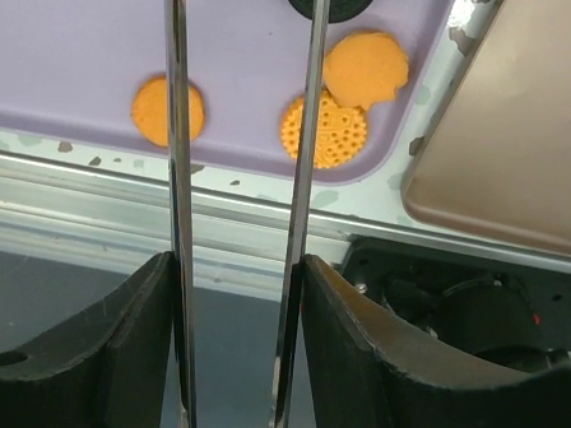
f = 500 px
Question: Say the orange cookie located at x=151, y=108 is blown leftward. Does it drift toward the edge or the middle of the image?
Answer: the edge

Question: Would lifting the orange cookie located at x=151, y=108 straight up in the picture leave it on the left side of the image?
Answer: yes

